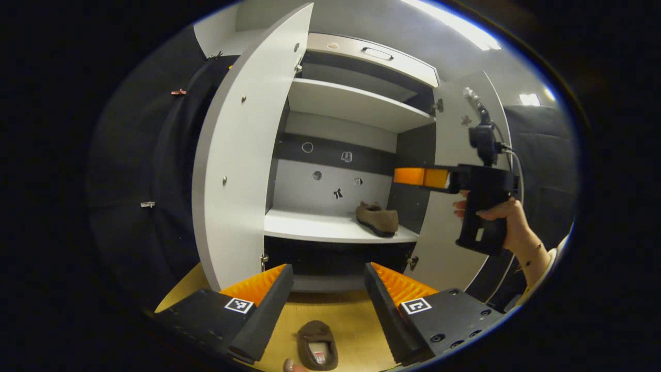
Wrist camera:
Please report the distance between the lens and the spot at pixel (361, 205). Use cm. 57.2 cm
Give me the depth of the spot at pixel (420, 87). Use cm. 44.8 cm
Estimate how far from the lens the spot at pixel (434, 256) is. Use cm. 36.1 cm
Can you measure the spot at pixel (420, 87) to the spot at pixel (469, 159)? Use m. 0.395 m
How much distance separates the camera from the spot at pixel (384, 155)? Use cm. 69.0 cm
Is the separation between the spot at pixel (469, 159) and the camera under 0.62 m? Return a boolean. true
